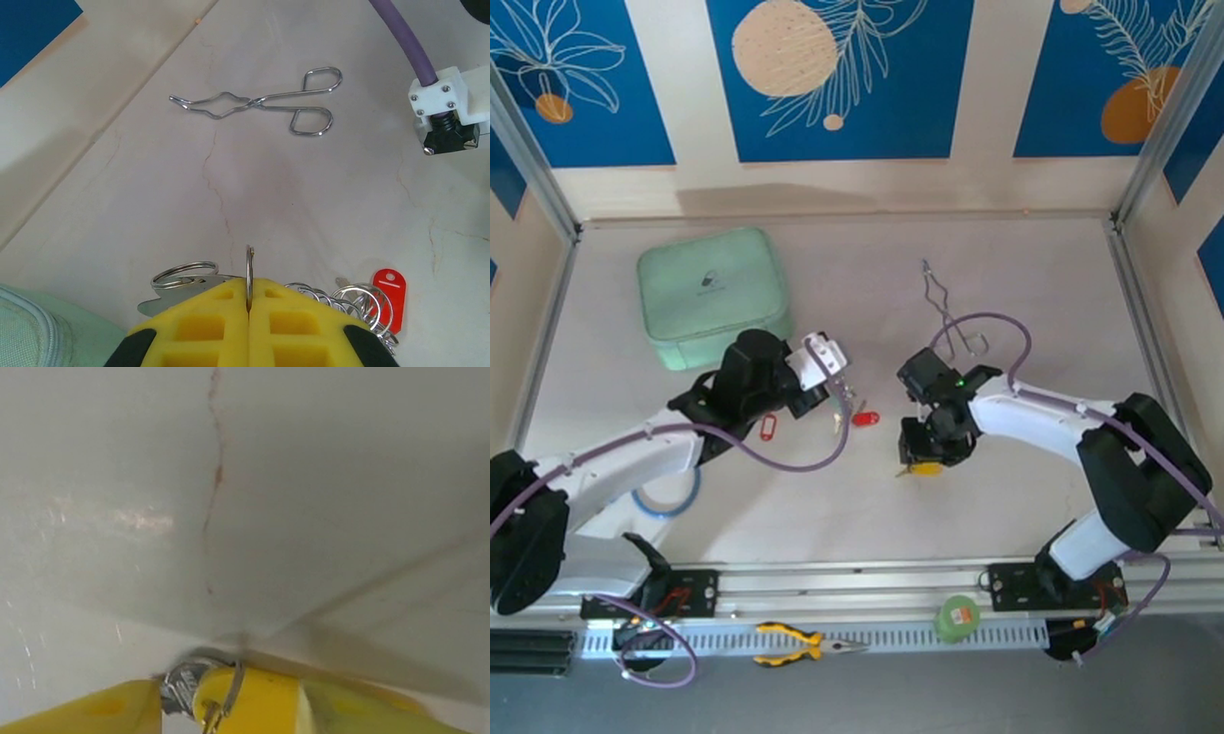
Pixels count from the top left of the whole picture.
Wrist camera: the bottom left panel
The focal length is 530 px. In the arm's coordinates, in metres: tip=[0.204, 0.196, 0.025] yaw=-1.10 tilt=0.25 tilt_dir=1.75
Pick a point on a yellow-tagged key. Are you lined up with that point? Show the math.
Yellow-tagged key: pixel (253, 713)
Spot straight below the gripper: (241, 668)
Error right in the picture ≈ 0.002 m
Error up in the picture ≈ -0.009 m
Picture right, in the arm's axes = (cos(yaw), sin(yaw)) = (cos(-1.10), sin(-1.10)) = (0.454, -0.891)
Picture up, in the arm's axes = (-sin(yaw), cos(yaw)) = (0.891, 0.454)
Move = error right * picture right + error up * picture up = 0.002 * (0.454, -0.891) + (-0.009) * (0.891, 0.454) = (-0.007, -0.006) m
Target = tip + move = (0.204, 0.196) + (-0.007, -0.006) = (0.197, 0.190) m
Length of the move = sqrt((-0.007)^2 + (-0.006)^2) = 0.009 m
Lined up (within 0.02 m)? 0.009 < 0.02, so yes
